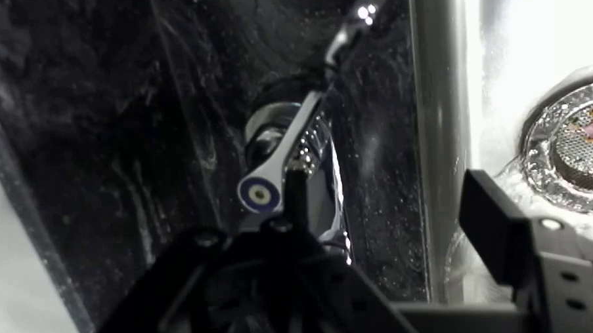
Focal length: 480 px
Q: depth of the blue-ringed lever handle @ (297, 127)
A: 19.0 cm
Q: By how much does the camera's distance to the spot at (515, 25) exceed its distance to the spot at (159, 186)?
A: 8.5 cm
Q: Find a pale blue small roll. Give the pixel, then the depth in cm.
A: not visible
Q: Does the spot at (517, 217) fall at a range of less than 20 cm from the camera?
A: yep
